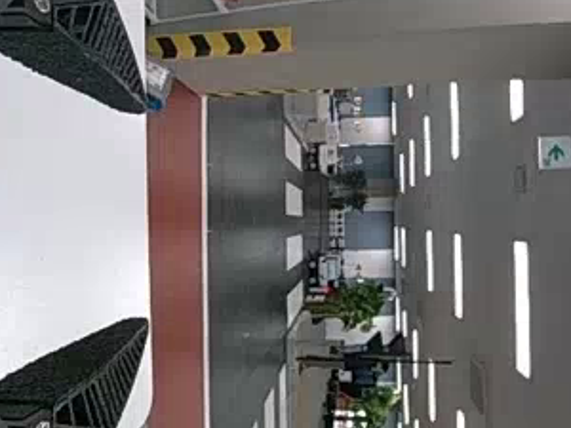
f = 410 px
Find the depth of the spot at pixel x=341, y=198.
36.1 ft

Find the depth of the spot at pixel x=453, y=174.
21.4 ft

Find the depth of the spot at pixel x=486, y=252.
16.1 ft

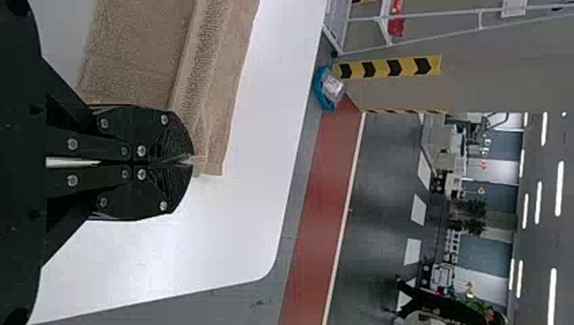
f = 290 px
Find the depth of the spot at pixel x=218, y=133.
1.1 ft

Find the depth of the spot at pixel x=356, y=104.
9.4 ft

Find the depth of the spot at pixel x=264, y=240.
1.6 ft

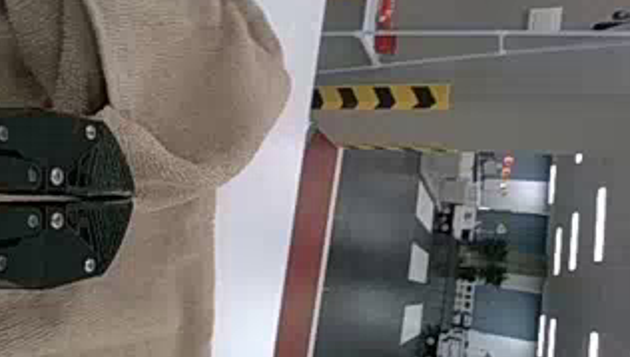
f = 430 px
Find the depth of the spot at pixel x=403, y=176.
18.1 ft

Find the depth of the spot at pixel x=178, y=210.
1.1 ft

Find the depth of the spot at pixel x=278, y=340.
8.0 ft

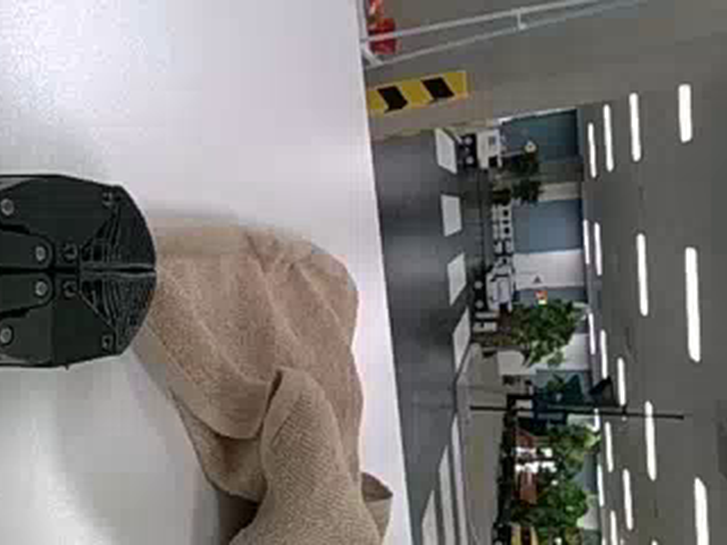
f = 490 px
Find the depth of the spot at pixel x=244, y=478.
0.8 ft

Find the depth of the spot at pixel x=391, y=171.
13.9 ft

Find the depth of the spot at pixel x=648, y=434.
25.2 ft

